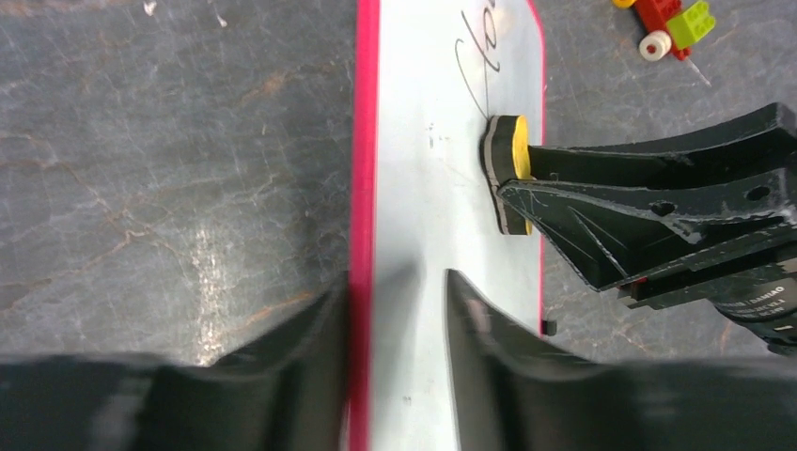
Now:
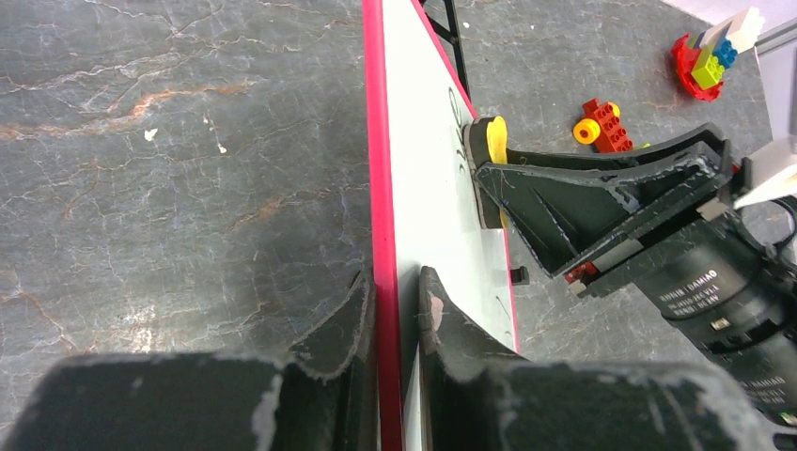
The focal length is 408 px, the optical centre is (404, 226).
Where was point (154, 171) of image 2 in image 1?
[158, 46]
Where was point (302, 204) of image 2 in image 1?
[307, 78]
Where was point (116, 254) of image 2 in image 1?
[133, 127]
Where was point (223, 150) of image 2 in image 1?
[223, 23]
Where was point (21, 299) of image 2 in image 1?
[57, 167]
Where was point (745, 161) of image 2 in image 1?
out of view
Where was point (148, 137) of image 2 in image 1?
[149, 11]
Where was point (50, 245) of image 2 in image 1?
[74, 118]
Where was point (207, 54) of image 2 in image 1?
out of view
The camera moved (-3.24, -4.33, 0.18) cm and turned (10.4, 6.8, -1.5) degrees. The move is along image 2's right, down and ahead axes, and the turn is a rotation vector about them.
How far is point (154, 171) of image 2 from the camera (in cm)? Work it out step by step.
In image 1: (158, 46)
Lens distortion: small
Corrected for the turn = (158, 46) rotated by (-10.4, -6.8, 1.5) degrees = (110, 111)
Parallax in y = 111 - 171 = -60 px
Pixels from centre = 111 - 226 = -115 px
Depth = (focal length · move down - pixels from centre · move ahead) / parallax = (408 · (-4.33) - (-115) · 0.18) / (-60) = (-1766.64 - (-20.7)) / (-60) = -1745.94 / (-60) = 29.1 cm
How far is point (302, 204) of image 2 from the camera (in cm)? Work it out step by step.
In image 1: (307, 78)
Lens distortion: small
Corrected for the turn = (307, 78) rotated by (-10.4, -6.8, 1.5) degrees = (263, 151)
Parallax in y = 151 - 204 = -53 px
Pixels from centre = 151 - 226 = -75 px
Depth = (focal length · move down - pixels from centre · move ahead) / parallax = (408 · (-4.33) - (-75) · 0.18) / (-53) = (-1766.64 - (-13.5)) / (-53) = -1753.14 / (-53) = 33.1 cm
